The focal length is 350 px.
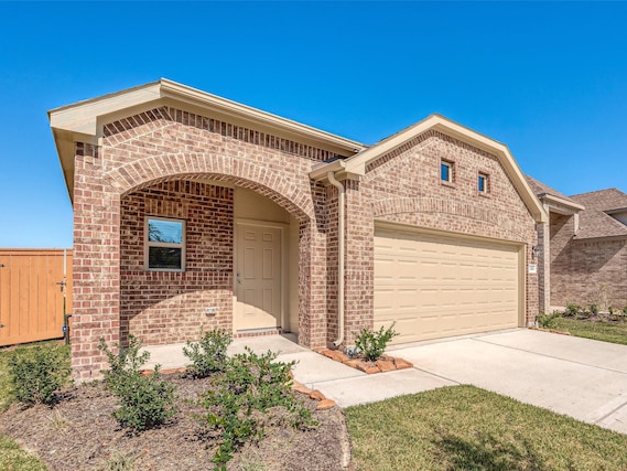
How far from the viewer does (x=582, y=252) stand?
1741 cm

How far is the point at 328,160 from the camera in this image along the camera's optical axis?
275 inches

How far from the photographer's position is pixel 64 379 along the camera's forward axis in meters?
4.28

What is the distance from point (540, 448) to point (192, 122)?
5.90 meters

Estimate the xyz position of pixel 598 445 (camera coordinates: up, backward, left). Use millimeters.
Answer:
(-1959, -3332, -2670)

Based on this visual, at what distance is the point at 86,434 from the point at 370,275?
484 centimetres

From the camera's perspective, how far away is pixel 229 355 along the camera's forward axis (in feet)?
19.7

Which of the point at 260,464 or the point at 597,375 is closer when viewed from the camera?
the point at 260,464

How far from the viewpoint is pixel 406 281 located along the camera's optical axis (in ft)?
24.8

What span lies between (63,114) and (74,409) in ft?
11.7

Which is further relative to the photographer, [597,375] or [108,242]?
[597,375]

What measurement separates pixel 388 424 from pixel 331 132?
5161 mm

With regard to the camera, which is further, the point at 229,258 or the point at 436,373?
the point at 229,258

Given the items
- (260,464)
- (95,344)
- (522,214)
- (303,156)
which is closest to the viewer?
(260,464)

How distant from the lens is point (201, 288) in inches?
280

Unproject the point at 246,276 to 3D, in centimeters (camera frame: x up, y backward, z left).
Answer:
(-90, -774, 149)

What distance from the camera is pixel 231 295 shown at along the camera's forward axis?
7.47 metres

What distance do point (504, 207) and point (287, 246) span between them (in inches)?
242

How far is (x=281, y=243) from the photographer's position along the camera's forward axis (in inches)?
325

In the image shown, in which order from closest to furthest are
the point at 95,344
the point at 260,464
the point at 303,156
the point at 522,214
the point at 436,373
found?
1. the point at 260,464
2. the point at 95,344
3. the point at 436,373
4. the point at 303,156
5. the point at 522,214

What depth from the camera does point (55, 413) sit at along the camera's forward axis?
3634mm

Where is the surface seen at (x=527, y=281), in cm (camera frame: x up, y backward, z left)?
(-131, -1003, -604)

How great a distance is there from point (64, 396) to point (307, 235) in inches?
168
